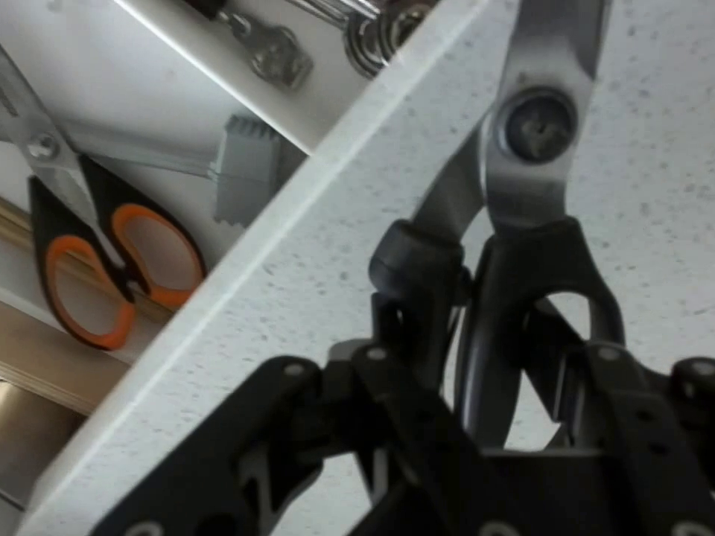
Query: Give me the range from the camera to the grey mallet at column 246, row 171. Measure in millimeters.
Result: 308
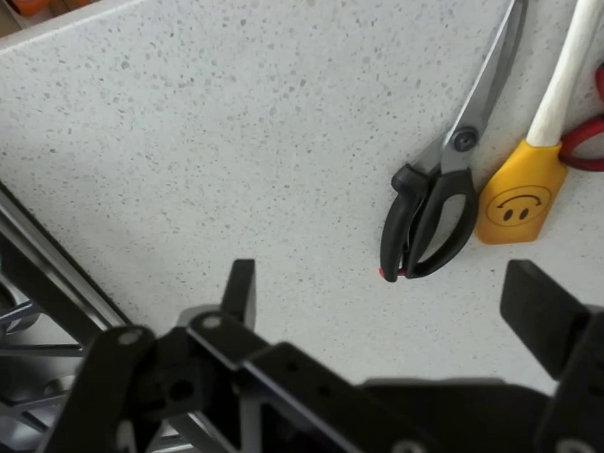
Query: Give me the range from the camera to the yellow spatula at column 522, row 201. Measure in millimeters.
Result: 365
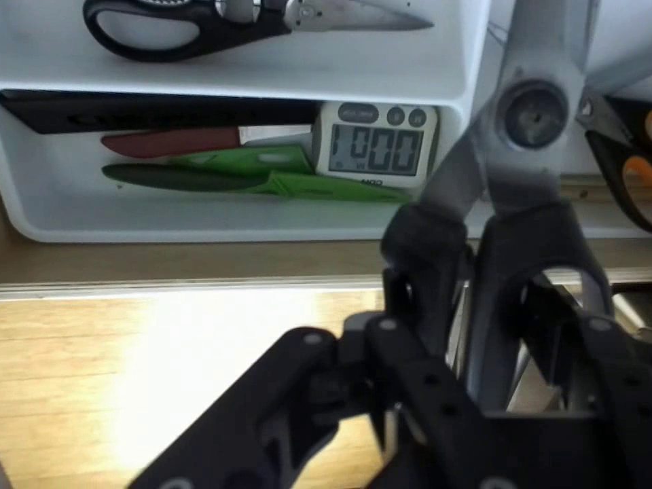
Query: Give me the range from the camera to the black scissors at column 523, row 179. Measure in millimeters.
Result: 155
